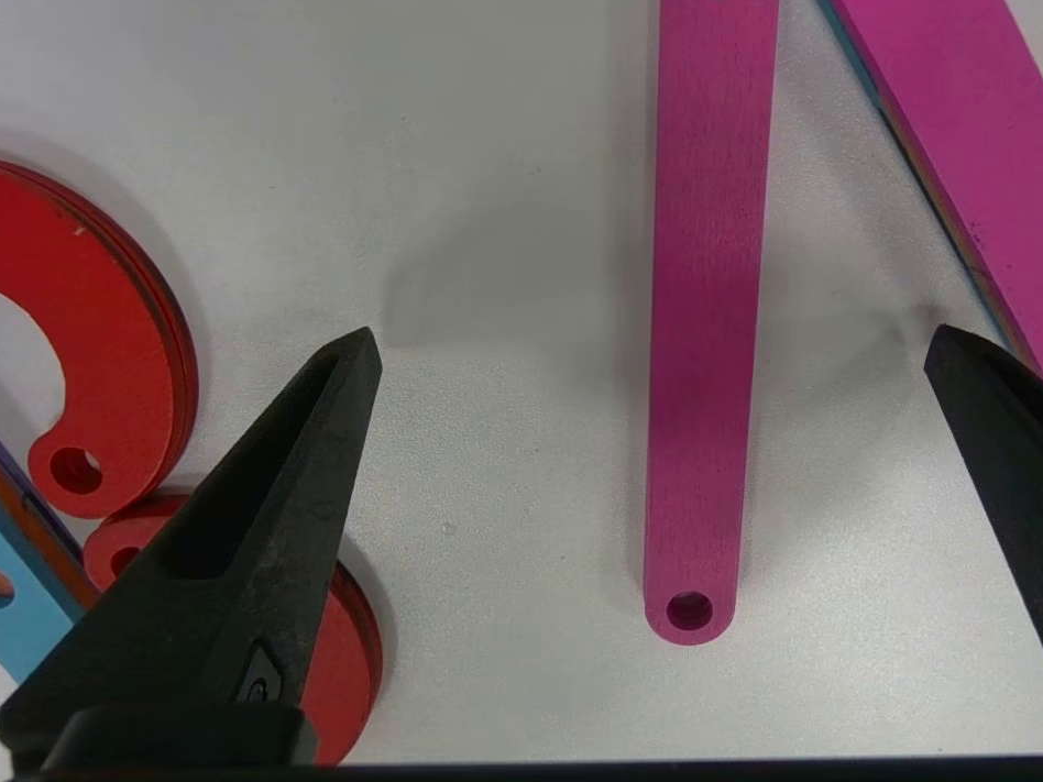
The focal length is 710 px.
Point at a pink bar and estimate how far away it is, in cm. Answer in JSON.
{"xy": [716, 30], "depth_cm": 10.8}
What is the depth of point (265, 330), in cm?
13.1
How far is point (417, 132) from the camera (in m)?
0.120
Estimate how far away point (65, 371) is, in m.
0.126
